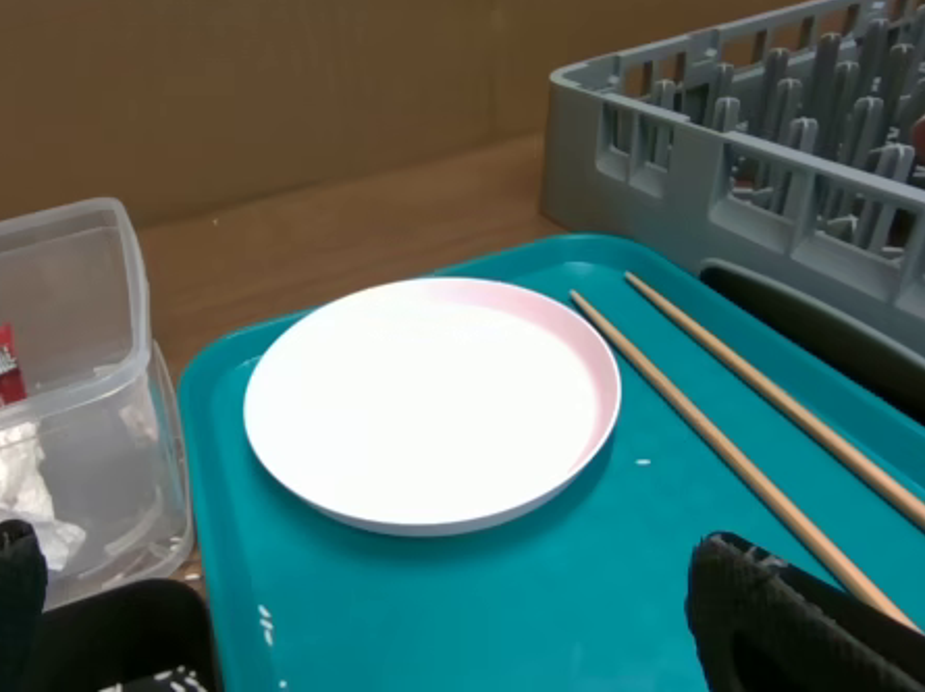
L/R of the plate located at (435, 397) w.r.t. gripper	Right.
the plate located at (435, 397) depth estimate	34.6 cm.
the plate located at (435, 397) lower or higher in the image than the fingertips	Higher.
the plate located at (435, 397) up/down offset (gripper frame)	Down 11.6 cm.
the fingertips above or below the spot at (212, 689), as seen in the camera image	Above.
